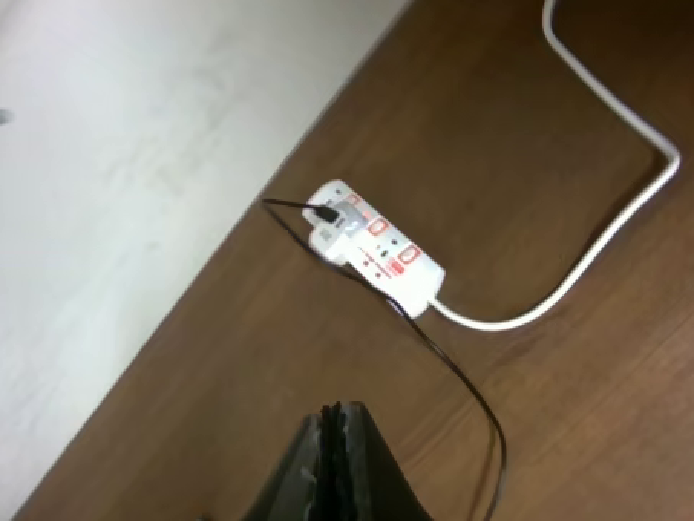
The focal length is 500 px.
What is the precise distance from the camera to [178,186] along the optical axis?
0.630 m

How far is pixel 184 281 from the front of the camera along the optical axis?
0.734 m

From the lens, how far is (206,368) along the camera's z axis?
2.255ft

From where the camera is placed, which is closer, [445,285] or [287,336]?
[445,285]

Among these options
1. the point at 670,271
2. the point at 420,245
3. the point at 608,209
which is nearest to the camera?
the point at 670,271

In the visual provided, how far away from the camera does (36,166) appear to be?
0.509m

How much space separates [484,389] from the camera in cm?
49.2

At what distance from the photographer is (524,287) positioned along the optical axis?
1.630ft

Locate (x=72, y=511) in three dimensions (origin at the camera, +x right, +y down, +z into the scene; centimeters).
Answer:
(-42.6, 38.9, 75.4)

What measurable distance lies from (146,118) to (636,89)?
51.3cm

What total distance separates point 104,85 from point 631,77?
53.3 cm

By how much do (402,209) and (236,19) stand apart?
282mm

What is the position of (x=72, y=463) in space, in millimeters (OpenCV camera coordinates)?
(-441, 327, 782)

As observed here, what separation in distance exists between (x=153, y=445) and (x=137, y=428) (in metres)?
0.048

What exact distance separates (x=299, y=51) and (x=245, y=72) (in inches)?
3.01

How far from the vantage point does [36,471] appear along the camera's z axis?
783 mm

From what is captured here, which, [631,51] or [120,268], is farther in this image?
[120,268]

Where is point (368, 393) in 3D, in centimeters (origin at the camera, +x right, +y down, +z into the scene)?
(2.3, 14.7, 55.3)

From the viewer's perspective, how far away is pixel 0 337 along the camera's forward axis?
0.602 metres

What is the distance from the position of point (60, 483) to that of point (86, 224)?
47.5 cm

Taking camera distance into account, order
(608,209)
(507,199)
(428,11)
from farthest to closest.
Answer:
(428,11)
(507,199)
(608,209)

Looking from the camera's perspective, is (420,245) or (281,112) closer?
(420,245)

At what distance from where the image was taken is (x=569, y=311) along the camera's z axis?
0.472m
